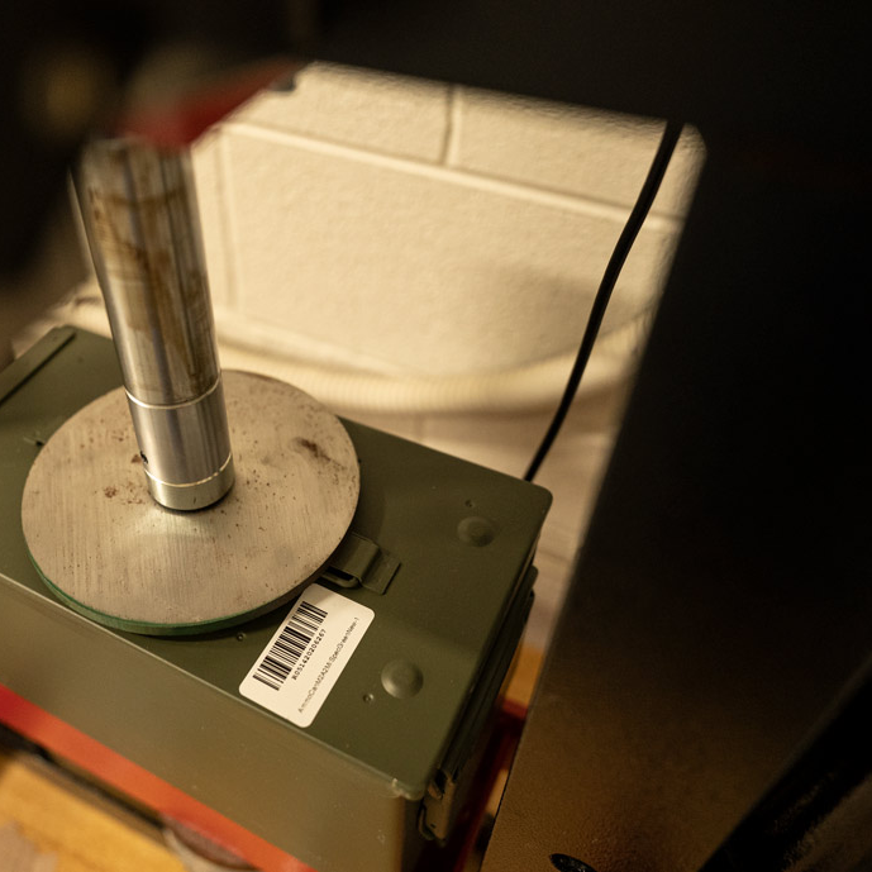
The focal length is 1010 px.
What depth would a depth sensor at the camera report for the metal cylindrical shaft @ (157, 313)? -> Depth: 379 mm.
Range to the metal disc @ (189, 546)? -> The metal disc @ (189, 546) sits about 466 mm away.
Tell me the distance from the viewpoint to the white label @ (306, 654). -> Roughly 438 mm.
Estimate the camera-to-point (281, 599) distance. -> 447 mm or so.
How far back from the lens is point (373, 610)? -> 457 mm.
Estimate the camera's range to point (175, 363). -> Around 402 mm.
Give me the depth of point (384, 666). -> I'd say 438 mm.
